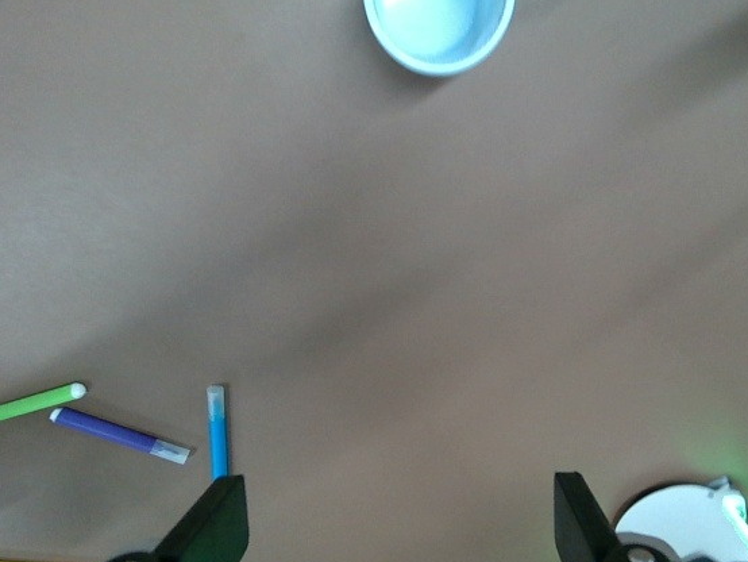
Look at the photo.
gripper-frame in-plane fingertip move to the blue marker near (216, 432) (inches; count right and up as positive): (-8.2, -4.9)
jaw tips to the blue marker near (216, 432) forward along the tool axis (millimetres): 356
